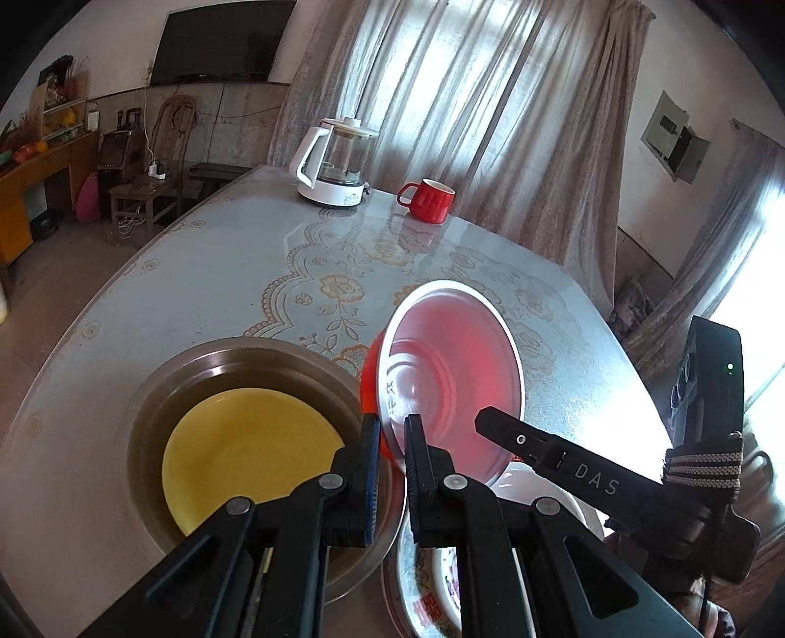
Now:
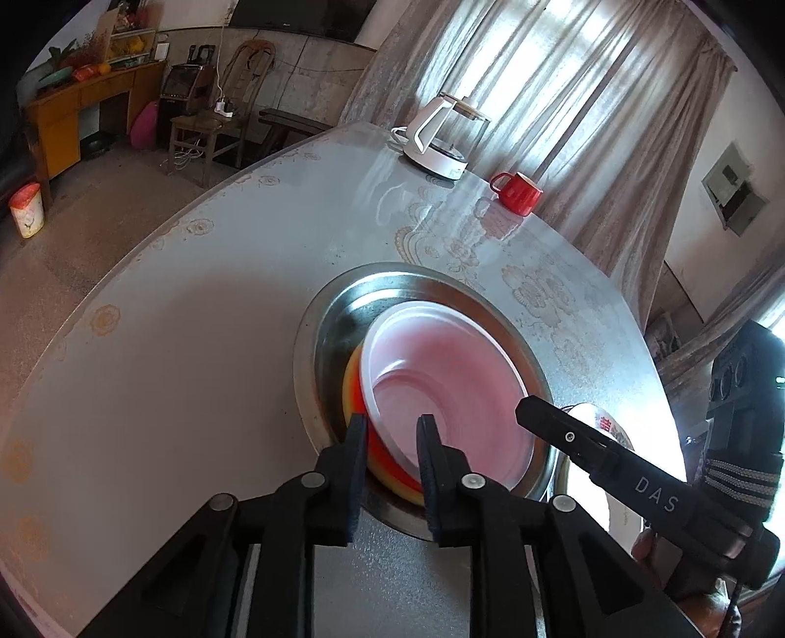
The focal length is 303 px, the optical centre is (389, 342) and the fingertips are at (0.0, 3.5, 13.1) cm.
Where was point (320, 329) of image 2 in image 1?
[133, 427]
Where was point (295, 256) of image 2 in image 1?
[161, 342]
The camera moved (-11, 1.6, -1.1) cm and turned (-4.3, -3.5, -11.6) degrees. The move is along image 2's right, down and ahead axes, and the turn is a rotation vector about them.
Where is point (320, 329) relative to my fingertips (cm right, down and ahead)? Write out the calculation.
In image 1: (133, 427)
Lens distortion: too large to triangulate
Estimated depth ≈ 14.4 cm
Right of the camera = (x − centre x) × depth / focal length = (320 − 389) × 14.4 / 303 = -3.3 cm
Down from the camera = (y − centre y) × depth / focal length = (329 − 342) × 14.4 / 303 = -0.6 cm
From the fingertips = (right, down, depth) − fingertips = (-3.3, -0.6, 14.4) − (0.0, 3.5, 13.1) = (-3.3, -4.1, 1.3) cm
Between the fingers? no
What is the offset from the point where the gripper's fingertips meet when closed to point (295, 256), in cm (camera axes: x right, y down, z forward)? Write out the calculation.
In image 1: (161, 342)
Lens distortion: too large to triangulate
Estimated depth ≈ 24.0 cm
Right of the camera ≈ -8.0 cm
Down from the camera ≈ -7.2 cm
From the fingertips = (right, down, depth) − fingertips = (-8.0, -7.2, 24.0) − (0.0, 3.5, 13.1) = (-8.0, -10.7, 10.9) cm
Between the fingers? no
